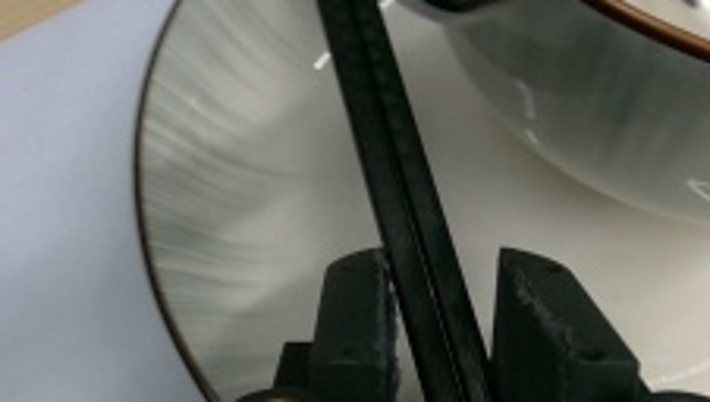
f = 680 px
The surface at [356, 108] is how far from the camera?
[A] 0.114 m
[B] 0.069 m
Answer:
[A] 0.114 m
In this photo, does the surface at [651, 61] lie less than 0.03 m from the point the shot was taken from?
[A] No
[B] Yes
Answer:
[A] No
